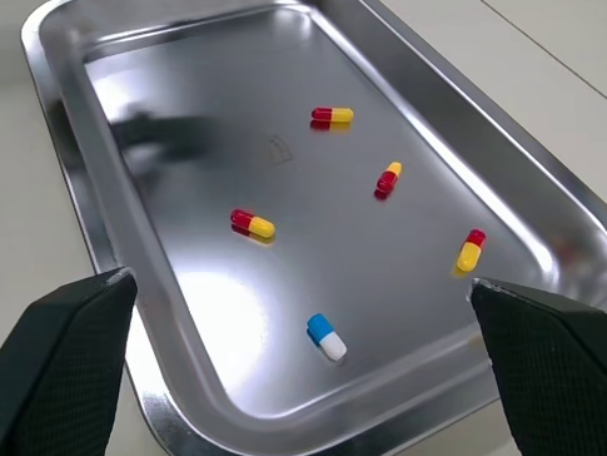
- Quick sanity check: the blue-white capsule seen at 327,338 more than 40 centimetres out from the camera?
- no
